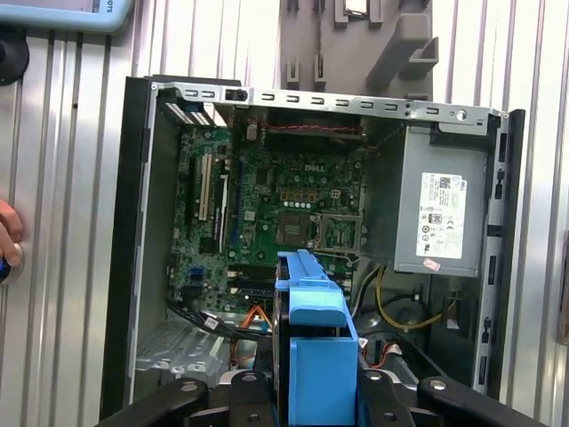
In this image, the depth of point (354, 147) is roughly 374 mm.
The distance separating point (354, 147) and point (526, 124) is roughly 293 mm.
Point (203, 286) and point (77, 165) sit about 246 mm from each other.
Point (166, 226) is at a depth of 439 mm.
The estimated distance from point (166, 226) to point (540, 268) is 509 mm.
